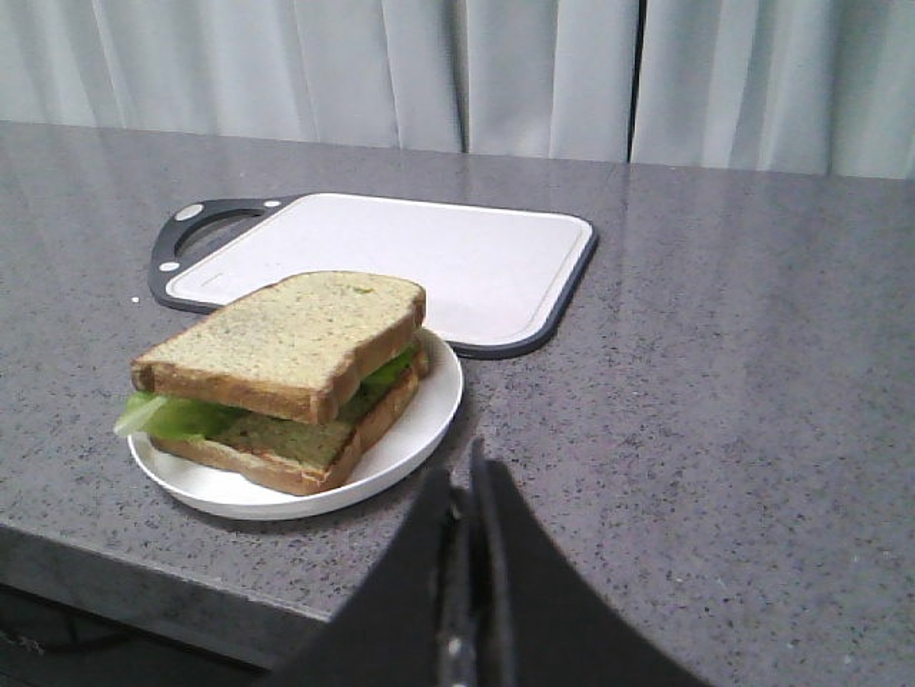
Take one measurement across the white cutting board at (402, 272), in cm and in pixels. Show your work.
True span ~ 30.7 cm
Endpoints: (210, 254), (571, 288)
Span in the image = sqrt((571 - 210)**2 + (288 - 254)**2) = 363 px
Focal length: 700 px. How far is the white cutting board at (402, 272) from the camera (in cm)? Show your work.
Depth = focal length * true span / span in the image = 700 * 30.7 / 363 = 59.2 cm
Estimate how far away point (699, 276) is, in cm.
54.4
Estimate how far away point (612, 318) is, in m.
0.495
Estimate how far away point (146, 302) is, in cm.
54.7
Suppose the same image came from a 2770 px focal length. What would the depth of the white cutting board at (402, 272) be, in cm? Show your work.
Depth = focal length * true span / span in the image = 2770 * 30.7 / 363 = 234.3 cm
